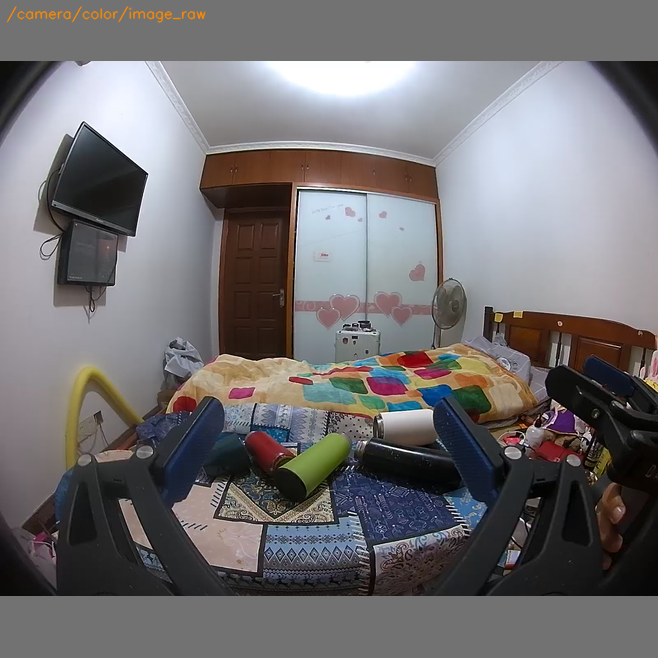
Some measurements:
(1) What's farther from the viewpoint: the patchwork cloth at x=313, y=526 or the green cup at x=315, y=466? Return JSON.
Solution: {"result": "green cup"}
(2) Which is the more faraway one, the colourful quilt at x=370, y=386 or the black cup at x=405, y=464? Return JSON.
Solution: {"result": "colourful quilt"}
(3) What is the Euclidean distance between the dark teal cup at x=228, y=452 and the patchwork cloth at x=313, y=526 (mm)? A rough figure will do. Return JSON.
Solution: {"result_mm": 200}
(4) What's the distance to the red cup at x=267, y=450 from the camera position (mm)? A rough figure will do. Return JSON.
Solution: {"result_mm": 411}
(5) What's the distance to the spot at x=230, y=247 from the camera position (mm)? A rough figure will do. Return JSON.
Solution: {"result_mm": 2837}
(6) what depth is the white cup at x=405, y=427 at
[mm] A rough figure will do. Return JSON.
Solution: {"result_mm": 485}
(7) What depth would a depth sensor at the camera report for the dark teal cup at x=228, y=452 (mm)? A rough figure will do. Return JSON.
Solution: {"result_mm": 386}
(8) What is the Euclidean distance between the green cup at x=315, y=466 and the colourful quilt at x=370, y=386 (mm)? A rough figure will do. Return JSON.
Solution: {"result_mm": 659}
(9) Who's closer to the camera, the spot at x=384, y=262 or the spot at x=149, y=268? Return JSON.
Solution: {"result": "spot at x=149, y=268"}
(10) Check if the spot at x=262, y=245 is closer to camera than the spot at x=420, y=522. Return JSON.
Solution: {"result": false}
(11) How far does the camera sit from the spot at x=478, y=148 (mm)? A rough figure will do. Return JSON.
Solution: {"result_mm": 1491}
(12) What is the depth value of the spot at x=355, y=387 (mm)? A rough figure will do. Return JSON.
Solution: {"result_mm": 973}
